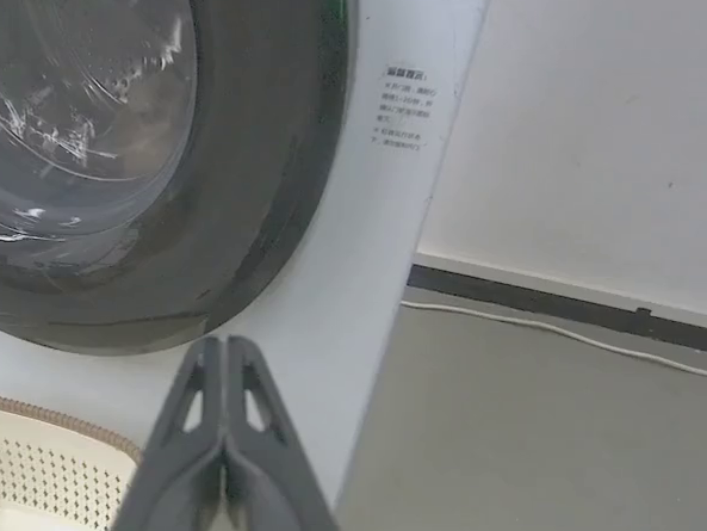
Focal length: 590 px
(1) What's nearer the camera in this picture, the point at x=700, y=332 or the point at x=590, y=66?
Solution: point at x=590, y=66
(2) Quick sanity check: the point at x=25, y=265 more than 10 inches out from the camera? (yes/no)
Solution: Yes.
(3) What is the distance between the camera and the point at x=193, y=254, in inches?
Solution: 15.4
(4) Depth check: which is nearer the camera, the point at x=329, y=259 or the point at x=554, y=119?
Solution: point at x=329, y=259
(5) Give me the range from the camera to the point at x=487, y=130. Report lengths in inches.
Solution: 36.5
